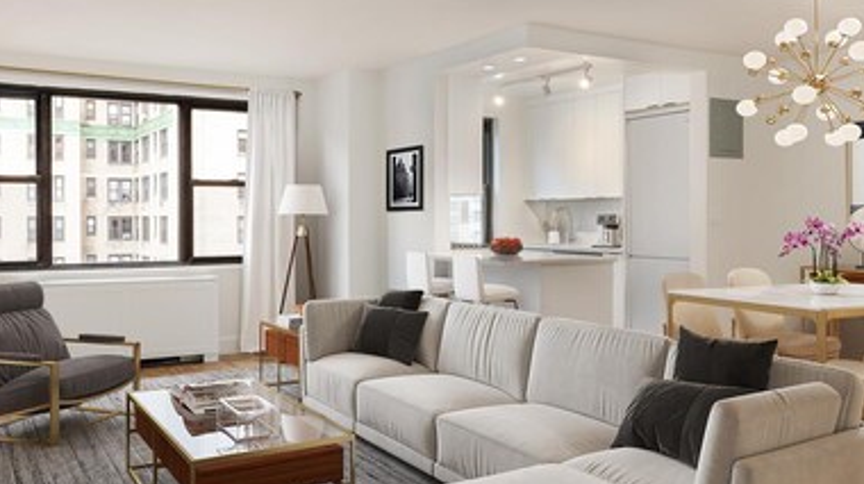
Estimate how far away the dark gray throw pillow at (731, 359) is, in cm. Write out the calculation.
Opposite edges: (675, 352), (772, 366)
Real size ≈ 34.4 cm
Size in the image = sqrt((772 - 675)^2 + (366 - 352)^2) = 98 px
Focal length ≈ 780 px
Depth = focal length * real size / size in the image = 780 * 34.4 / 98 = 273.8 cm
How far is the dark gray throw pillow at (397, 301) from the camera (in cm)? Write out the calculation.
Opposite edges: (377, 300), (423, 299)
Real size ≈ 27.9 cm
Size in the image = sqrt((423 - 377)^2 + (300 - 299)^2) = 46 px
Depth = focal length * real size / size in the image = 780 * 27.9 / 46 = 473.1 cm
